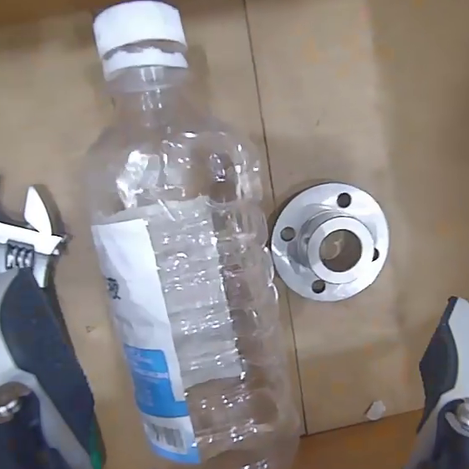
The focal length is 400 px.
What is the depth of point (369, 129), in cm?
17.7
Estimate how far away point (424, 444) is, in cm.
8.3
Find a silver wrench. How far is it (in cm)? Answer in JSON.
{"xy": [7, 242], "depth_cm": 16.9}
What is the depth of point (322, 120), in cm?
17.4
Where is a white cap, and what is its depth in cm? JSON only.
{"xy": [125, 24], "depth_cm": 12.5}
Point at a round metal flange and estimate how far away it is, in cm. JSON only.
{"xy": [330, 236], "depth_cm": 18.9}
